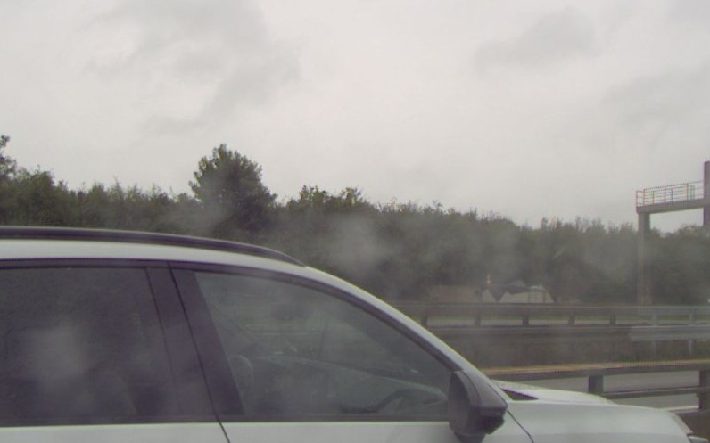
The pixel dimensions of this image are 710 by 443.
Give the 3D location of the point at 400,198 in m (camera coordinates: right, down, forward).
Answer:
(2.63, -1.35, 54.88)

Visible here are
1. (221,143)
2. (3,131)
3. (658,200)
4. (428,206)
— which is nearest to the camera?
(3,131)

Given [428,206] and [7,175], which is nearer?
[7,175]

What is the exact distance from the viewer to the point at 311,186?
4839 cm

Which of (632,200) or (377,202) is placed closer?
(377,202)

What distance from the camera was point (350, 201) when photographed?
158ft

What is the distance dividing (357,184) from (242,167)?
25.0 feet

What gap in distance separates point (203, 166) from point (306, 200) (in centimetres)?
560

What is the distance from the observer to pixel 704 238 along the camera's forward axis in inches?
2662

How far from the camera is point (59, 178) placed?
4403 centimetres

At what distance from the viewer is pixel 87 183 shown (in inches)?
1790

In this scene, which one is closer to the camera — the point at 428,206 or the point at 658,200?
the point at 428,206

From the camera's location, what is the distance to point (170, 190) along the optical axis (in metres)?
45.1

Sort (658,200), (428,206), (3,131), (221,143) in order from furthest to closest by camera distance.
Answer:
(658,200) → (428,206) → (221,143) → (3,131)

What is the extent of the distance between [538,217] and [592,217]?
4832mm

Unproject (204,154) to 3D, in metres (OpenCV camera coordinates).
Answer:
(-7.90, -3.32, 45.18)

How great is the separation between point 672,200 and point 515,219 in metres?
9.35

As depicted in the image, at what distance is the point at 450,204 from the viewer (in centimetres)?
6178

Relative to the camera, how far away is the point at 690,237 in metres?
66.5

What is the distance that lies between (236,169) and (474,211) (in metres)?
23.2

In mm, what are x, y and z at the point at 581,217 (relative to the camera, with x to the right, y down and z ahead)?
(14874, -135, 61533)

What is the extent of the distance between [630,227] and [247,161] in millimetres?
30144

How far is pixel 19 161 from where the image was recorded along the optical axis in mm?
39353
